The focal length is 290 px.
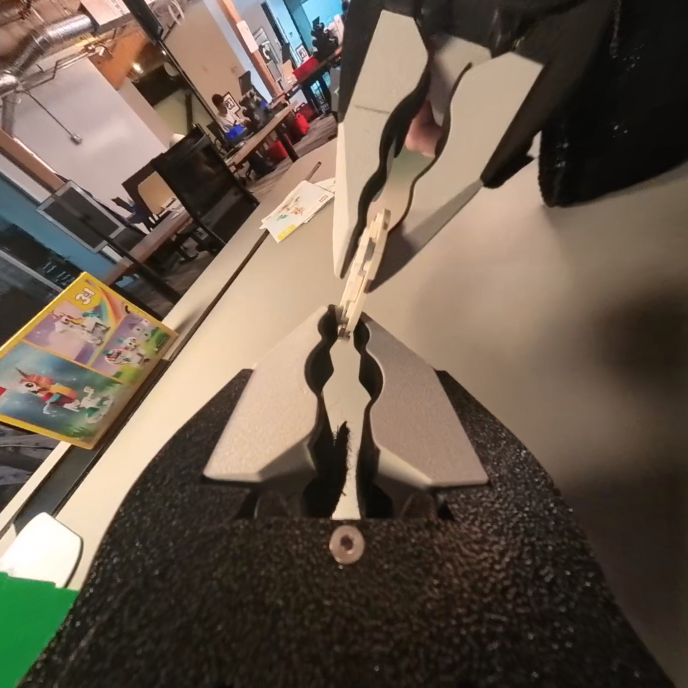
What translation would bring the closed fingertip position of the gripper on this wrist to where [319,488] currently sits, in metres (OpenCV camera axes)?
(-0.016, 0.106, 0.029)

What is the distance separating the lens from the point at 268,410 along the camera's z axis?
80 millimetres

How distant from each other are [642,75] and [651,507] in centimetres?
20.5

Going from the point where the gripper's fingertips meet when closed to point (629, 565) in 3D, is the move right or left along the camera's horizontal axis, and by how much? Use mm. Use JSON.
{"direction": "right", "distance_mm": 103}

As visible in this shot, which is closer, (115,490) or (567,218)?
(567,218)

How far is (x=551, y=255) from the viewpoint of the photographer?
0.656ft

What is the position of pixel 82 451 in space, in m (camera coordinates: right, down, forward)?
(-0.359, 0.147, 0.396)

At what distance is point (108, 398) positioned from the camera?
0.395 metres

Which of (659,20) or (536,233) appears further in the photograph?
(536,233)

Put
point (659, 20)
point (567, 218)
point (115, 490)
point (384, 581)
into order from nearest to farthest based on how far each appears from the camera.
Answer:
point (384, 581) < point (659, 20) < point (567, 218) < point (115, 490)

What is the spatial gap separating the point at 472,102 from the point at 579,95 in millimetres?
112

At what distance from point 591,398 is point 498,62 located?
148 mm

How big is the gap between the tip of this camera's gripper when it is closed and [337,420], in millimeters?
91

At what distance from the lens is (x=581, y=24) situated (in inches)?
3.95

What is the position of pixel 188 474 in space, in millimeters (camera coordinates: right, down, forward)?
(-35, 29, 64)

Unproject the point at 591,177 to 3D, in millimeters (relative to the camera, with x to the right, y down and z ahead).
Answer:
(170, -115, 199)

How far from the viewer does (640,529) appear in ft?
0.353

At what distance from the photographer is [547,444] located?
138mm

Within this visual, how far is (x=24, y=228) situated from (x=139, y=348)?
248.14 inches

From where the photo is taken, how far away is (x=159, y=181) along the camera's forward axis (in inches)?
89.30

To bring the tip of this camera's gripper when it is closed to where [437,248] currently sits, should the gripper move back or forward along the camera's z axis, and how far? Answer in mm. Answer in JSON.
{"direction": "forward", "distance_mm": 116}

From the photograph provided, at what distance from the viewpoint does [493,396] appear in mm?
164

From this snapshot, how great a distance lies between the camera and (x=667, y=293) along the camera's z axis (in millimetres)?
149

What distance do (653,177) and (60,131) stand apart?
7388 millimetres

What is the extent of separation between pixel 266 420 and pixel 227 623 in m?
0.041

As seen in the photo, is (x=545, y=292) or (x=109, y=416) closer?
(x=545, y=292)

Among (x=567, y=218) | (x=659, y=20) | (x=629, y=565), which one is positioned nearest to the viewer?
(x=629, y=565)
